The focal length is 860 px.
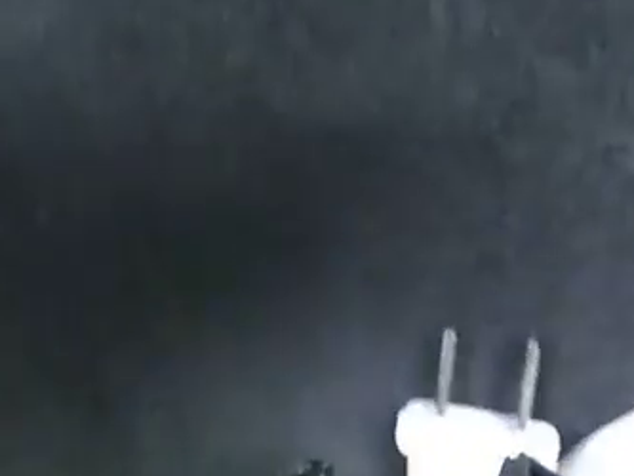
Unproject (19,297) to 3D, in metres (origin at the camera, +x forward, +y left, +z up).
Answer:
(0.145, 0.047, -0.010)

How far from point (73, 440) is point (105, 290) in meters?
0.034

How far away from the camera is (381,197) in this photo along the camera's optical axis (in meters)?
0.125

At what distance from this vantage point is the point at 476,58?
113 millimetres

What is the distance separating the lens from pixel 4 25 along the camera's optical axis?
0.400ft

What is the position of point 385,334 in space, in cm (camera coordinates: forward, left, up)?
(13.7, -1.1, -1.5)

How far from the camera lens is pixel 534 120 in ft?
0.381

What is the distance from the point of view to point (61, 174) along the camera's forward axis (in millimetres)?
132

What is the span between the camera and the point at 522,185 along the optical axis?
0.121 m

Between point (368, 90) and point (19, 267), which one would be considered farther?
point (19, 267)

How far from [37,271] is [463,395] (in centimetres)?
7.1

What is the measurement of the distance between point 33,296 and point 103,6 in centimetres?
5.0

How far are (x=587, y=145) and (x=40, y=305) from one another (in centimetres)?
8.9

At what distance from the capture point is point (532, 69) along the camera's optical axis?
113mm

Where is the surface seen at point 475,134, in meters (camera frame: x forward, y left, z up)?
(0.119, -0.022, 0.014)

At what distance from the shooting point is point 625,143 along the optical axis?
116mm

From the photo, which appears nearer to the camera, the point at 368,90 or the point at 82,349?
the point at 368,90

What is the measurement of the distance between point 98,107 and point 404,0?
46 mm

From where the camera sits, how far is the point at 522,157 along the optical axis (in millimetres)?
119

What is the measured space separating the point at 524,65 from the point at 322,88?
0.090 feet

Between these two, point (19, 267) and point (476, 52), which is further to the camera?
point (19, 267)
